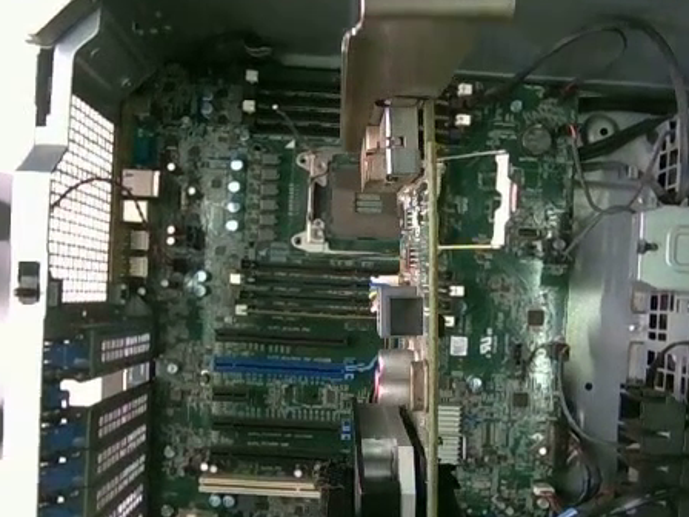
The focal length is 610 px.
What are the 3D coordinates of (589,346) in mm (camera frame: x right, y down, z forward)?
(179, 65, 433)

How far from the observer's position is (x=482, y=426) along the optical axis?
1.363 feet

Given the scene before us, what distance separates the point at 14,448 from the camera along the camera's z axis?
0.266m

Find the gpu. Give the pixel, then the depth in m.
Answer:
(394, 491), 0.112 m

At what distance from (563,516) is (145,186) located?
32.0cm

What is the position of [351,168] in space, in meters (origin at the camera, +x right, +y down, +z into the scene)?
(0.005, -0.061, 0.424)

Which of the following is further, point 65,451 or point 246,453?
point 246,453

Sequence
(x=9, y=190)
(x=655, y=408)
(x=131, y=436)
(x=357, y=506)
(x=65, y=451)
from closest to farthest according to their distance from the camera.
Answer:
(x=357, y=506) < (x=65, y=451) < (x=655, y=408) < (x=131, y=436) < (x=9, y=190)

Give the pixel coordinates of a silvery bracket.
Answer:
(402, 37)

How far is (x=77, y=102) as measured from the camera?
329mm

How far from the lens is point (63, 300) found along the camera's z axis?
321 millimetres

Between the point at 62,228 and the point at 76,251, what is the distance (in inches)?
0.86

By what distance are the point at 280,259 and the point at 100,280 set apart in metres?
0.117

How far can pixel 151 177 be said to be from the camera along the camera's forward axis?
15.58 inches

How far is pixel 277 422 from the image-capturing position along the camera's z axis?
1.356 feet

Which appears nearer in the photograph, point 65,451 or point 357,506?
point 357,506

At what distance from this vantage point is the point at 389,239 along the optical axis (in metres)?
0.422

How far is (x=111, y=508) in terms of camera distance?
1.125 ft

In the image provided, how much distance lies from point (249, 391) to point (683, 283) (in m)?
0.282
